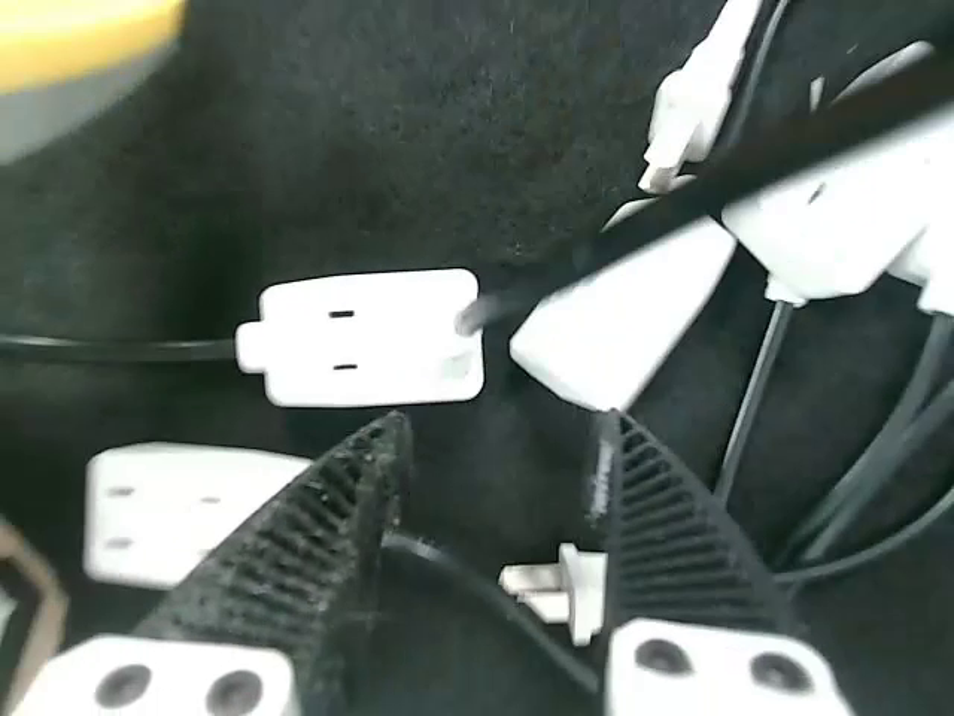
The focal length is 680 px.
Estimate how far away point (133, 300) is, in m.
0.17
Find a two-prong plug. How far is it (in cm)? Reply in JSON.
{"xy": [555, 586], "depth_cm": 16.4}
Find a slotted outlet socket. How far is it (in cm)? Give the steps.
Pixel: (365, 360)
Opposite edges: (355, 275), (362, 406)
Size in pixels = √((362 − 355)² + (406 − 275)²) = 131 px
Actual size ≈ 3.0 cm
Depth = focal length × actual size ÷ size in pixels = 680 × 3.0 ÷ 131 = 15.6 cm
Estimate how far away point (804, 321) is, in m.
0.17
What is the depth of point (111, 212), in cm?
17.1
